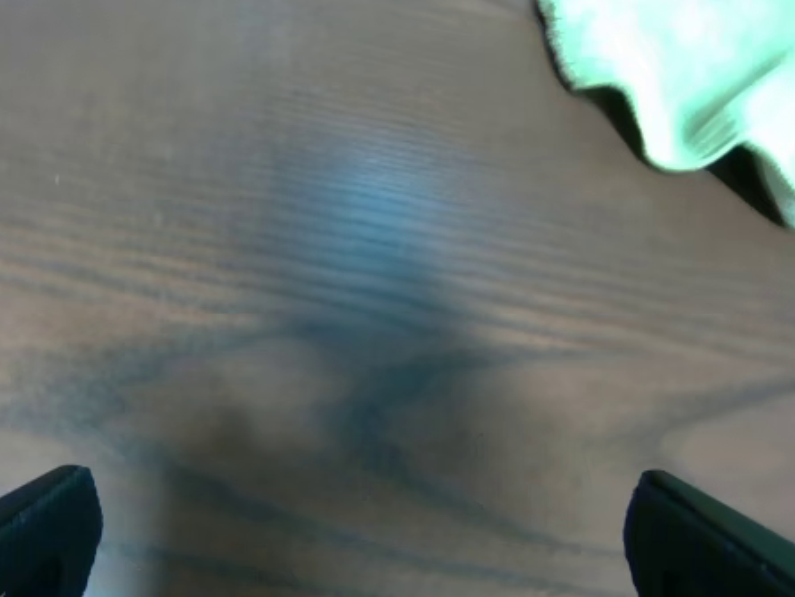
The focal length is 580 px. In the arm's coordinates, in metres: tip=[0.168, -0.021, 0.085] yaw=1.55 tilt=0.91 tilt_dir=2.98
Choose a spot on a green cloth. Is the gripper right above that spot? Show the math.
Green cloth: pixel (763, 61)
Where the gripper would land: (294, 528)
Offset right in the image ≈ 0.242 m
Offset up in the image ≈ 0.242 m
Image right, in the arm's axes = (cos(yaw), sin(yaw)) = (cos(1.55), sin(1.55)) = (0.021, 1.000)
Image up, in the arm's axes = (-sin(yaw), cos(yaw)) = (-1.000, 0.021)
Move = offset right × image right + offset up × image up = 0.242 × (0.021, 1.000) + 0.242 × (-1.000, 0.021) = (-0.237, 0.247) m
New position = tip + move = (0.168, -0.021) + (-0.237, 0.247) = (-0.069, 0.226) m
Length of the move = √((-0.237)² + 0.247²) = 0.342 m
Lined up (within 0.02 m)? 0.342 ≥ 0.02, so no
